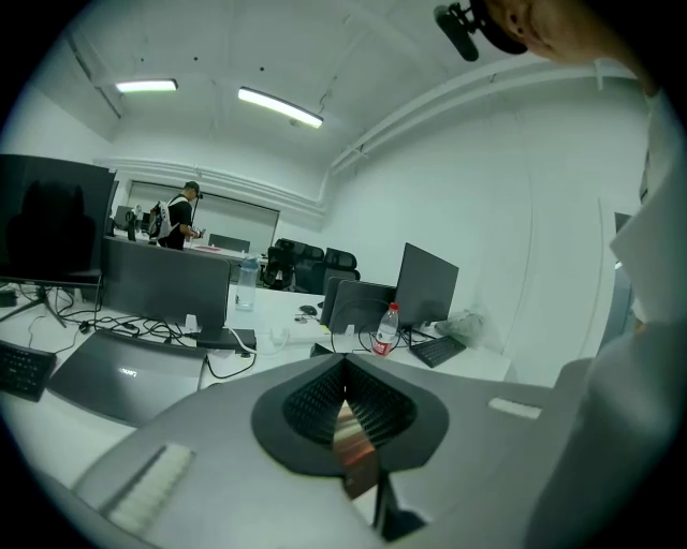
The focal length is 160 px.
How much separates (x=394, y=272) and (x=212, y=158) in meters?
3.745

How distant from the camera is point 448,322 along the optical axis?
911 mm

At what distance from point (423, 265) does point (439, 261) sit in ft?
0.520

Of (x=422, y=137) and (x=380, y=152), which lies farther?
(x=380, y=152)

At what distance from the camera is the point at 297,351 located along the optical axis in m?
0.513

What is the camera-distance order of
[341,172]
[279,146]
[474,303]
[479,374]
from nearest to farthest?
1. [479,374]
2. [474,303]
3. [279,146]
4. [341,172]

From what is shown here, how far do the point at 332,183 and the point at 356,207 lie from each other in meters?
1.306

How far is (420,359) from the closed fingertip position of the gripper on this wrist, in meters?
0.669

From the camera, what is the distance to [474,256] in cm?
103.5

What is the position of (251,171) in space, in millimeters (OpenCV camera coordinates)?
(-1750, -1985, 2568)

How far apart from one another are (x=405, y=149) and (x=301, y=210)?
2.370 m

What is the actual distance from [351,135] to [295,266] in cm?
250.1

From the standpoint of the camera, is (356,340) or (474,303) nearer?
(356,340)

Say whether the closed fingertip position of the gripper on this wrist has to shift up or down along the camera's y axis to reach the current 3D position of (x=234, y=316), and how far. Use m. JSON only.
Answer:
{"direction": "down", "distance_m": 0.129}

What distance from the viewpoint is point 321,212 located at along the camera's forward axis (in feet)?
11.639

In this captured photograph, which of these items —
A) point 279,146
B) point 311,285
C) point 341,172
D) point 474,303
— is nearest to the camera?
point 474,303

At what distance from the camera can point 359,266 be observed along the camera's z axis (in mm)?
2292

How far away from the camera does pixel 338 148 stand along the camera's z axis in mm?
2771

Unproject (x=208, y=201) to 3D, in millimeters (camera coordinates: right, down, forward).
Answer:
(-2750, -1502, 2601)

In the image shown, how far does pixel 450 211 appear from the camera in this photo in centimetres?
125.2

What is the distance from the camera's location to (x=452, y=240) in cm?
121.6

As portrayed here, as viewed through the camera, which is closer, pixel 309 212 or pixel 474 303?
pixel 474 303

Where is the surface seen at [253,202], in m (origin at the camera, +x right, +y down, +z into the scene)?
(-1.867, -1.514, 2.995)

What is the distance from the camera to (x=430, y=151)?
1460 millimetres

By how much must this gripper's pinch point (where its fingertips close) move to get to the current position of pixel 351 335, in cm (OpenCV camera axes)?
(3.2, 22.6, 59.9)

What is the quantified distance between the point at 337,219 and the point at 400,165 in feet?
5.133

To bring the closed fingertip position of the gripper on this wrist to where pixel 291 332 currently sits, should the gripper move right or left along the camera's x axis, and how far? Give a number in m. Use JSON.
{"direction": "left", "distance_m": 0.215}
